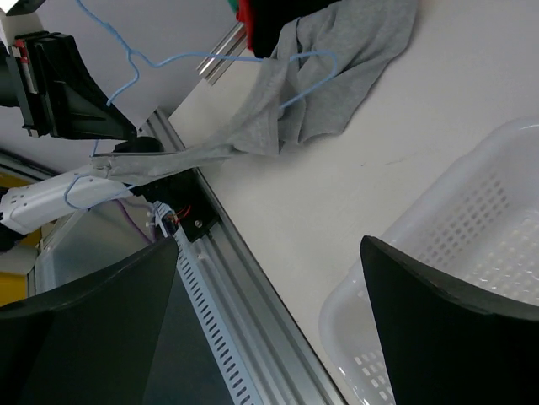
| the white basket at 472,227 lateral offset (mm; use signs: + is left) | -199 |
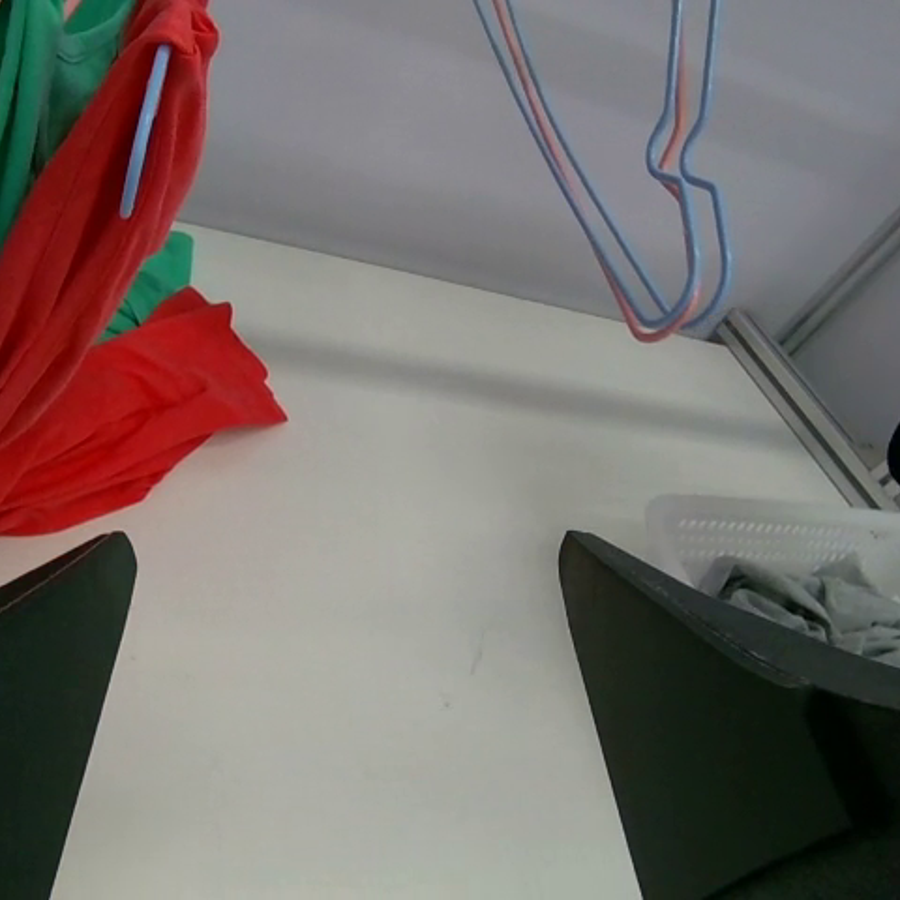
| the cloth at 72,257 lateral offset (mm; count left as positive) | 103 |
